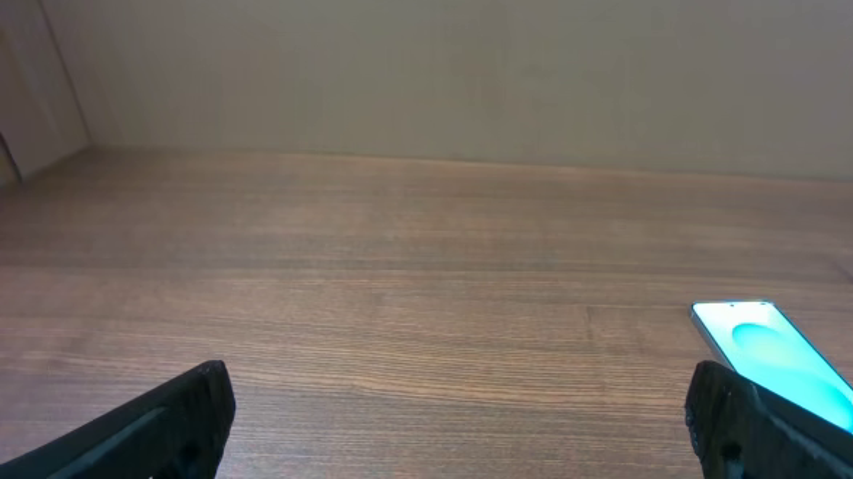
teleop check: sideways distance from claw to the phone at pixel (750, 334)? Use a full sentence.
The off-center distance of the phone at pixel (750, 334) from the gripper centerline is 21.1 centimeters right.
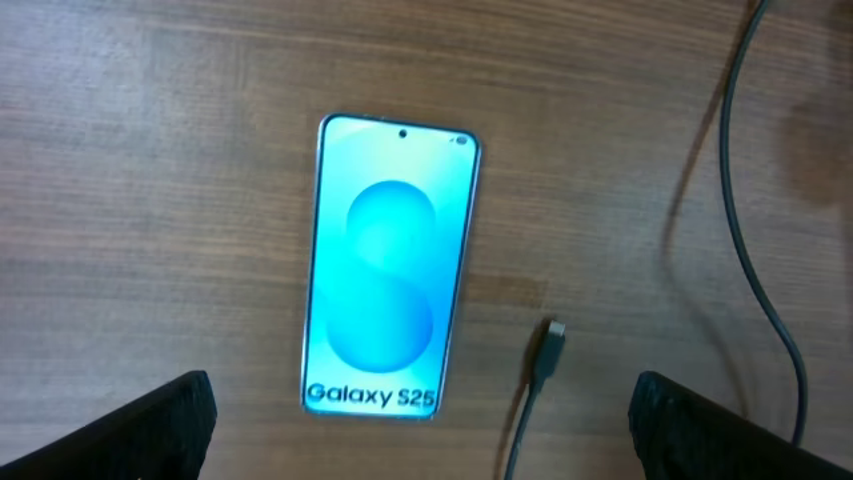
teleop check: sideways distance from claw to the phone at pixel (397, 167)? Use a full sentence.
The off-center distance of the phone at pixel (397, 167) from the gripper centerline is 1.3 centimeters left.
